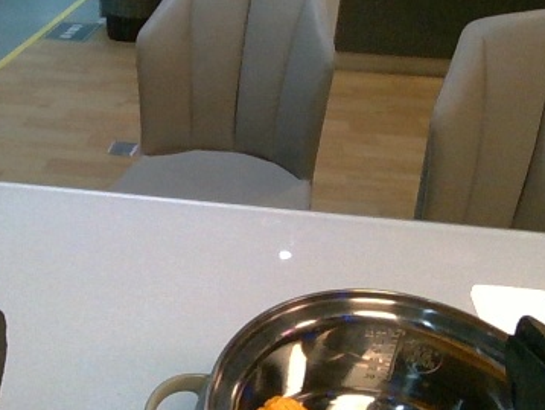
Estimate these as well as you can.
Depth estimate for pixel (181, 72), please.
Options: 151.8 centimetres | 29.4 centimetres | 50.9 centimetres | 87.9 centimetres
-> 151.8 centimetres
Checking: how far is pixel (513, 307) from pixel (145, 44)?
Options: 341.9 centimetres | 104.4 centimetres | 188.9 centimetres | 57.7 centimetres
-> 104.4 centimetres
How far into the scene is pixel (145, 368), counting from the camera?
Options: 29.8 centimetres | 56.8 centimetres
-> 56.8 centimetres
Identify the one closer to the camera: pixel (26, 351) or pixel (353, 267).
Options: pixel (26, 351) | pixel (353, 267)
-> pixel (26, 351)
